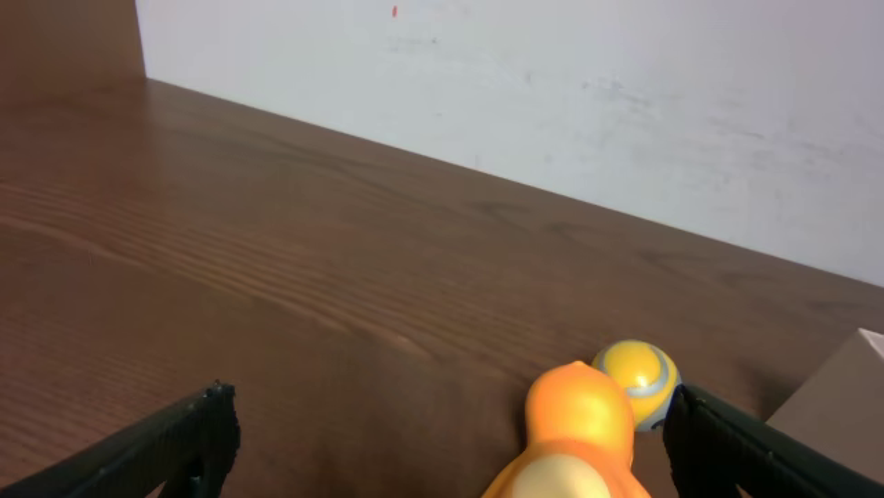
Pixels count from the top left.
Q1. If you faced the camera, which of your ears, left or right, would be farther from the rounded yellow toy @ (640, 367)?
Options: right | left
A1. right

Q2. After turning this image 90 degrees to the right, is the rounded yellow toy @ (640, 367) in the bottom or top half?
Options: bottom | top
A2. bottom

